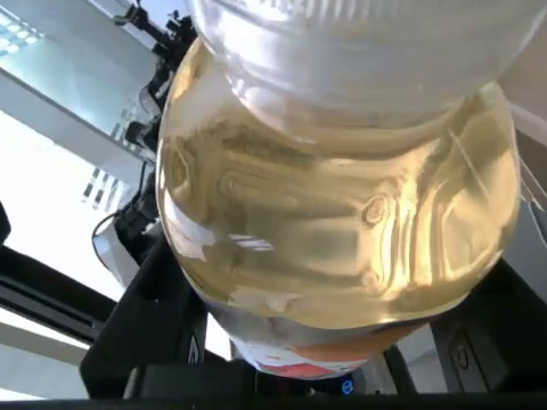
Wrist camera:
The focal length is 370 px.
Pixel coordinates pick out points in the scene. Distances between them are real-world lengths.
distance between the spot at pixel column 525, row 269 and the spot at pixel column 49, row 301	1.185 m
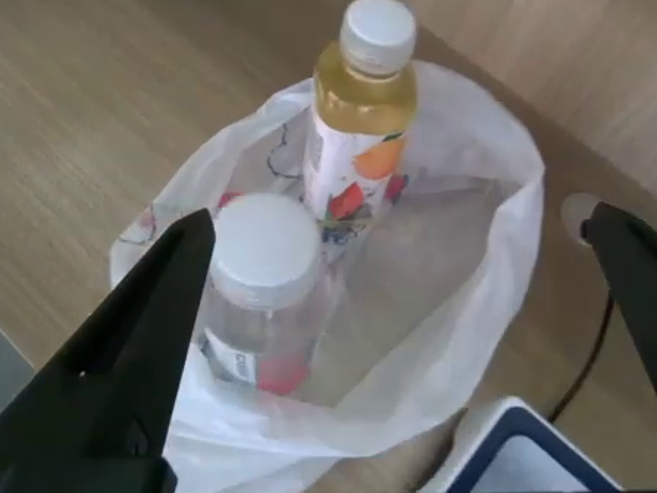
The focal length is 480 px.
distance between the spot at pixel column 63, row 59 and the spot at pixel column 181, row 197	0.184 m
